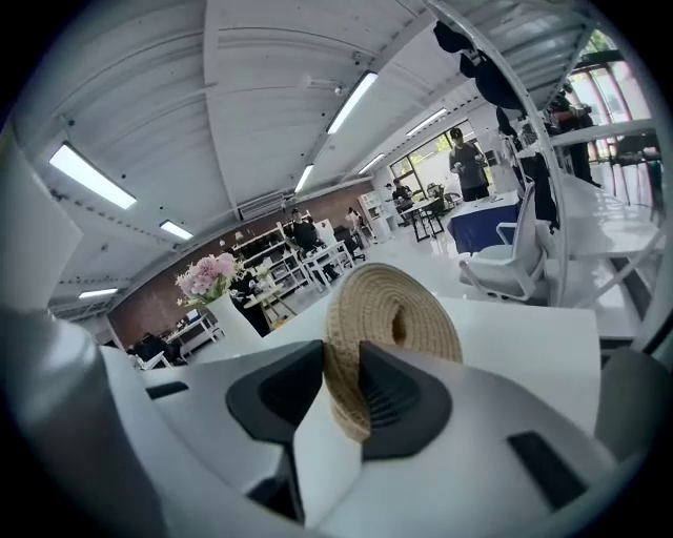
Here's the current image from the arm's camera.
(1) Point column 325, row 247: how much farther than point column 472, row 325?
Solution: 3.09 meters.
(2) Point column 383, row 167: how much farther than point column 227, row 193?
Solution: 1.80 meters.
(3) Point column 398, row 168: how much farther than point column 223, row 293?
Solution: 4.09 meters.
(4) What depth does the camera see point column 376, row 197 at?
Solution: 4.87 meters.
